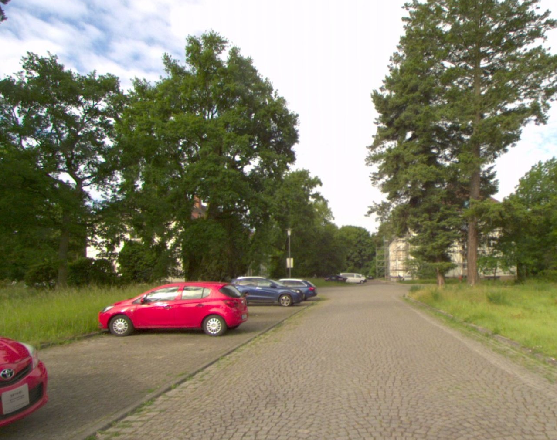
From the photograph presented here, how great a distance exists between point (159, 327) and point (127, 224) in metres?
21.2

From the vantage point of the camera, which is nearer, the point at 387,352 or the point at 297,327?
the point at 387,352

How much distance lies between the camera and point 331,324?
41.9 ft

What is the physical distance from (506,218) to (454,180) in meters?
10.6

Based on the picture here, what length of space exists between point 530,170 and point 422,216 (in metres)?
33.3

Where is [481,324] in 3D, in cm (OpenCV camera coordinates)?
(591, 300, 1032)

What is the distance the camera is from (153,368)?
26.3ft

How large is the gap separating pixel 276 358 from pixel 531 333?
599 centimetres

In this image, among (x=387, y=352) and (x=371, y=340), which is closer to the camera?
(x=387, y=352)

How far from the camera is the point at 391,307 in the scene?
19.1 meters

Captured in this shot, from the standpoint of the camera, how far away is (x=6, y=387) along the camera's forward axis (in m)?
4.49

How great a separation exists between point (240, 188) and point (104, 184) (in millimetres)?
11137

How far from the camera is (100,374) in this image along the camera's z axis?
779 centimetres

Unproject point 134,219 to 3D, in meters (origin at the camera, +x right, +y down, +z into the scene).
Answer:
(-10.10, 0.23, 32.62)

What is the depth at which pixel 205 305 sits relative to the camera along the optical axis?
11144mm

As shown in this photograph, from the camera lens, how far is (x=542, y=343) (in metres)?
7.00

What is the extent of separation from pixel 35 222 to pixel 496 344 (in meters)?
31.4

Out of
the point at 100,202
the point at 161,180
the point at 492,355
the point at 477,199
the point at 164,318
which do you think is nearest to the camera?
the point at 492,355

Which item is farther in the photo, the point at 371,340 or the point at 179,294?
the point at 179,294

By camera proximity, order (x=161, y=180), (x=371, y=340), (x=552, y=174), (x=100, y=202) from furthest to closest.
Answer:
(x=552, y=174), (x=161, y=180), (x=100, y=202), (x=371, y=340)

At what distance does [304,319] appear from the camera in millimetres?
14931

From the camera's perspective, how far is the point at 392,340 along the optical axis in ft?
30.3

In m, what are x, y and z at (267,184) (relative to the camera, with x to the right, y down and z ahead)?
(-0.64, -3.52, 42.60)
